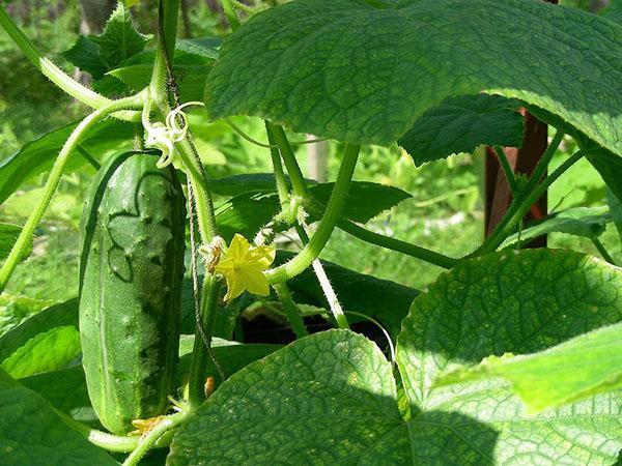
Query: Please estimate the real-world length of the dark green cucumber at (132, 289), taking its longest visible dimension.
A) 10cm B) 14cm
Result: B)
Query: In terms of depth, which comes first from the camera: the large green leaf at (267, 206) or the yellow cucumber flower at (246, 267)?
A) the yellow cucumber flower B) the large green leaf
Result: A)
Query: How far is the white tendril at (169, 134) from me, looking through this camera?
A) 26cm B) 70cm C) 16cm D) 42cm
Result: B)
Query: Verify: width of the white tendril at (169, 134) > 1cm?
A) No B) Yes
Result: B)
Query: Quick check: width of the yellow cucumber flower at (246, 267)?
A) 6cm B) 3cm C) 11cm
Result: B)
